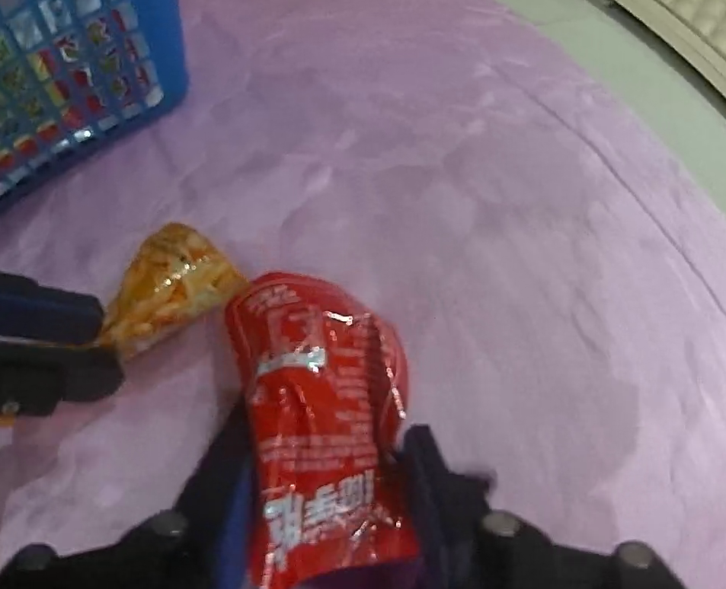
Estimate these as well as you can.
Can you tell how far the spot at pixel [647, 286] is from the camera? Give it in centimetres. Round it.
Depth: 16 cm.
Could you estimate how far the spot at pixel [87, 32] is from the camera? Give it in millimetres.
125 mm, roughly.
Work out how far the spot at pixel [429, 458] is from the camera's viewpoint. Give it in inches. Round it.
Roughly 4 in.
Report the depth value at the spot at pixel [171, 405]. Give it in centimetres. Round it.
About 13 cm.
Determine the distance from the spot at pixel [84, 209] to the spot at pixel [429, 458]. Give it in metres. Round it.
Close to 0.16 m.
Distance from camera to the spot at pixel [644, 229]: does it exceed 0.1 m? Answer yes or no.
Yes
